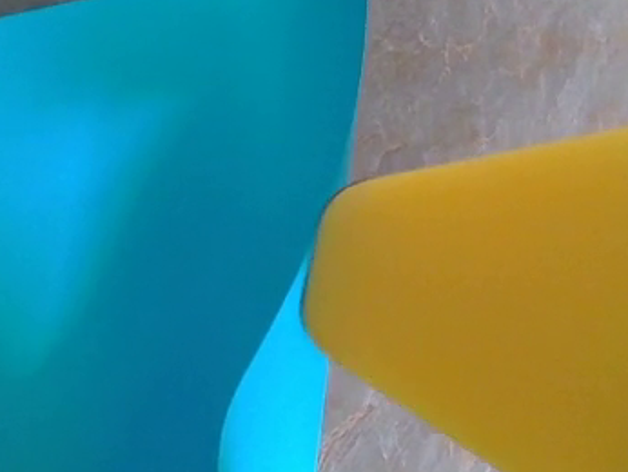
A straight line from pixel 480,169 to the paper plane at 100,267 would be 5cm long.
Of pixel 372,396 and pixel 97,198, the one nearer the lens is pixel 97,198.
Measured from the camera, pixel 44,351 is 8cm away.
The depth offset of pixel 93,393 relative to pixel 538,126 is -20cm.
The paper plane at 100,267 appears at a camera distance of 9cm.
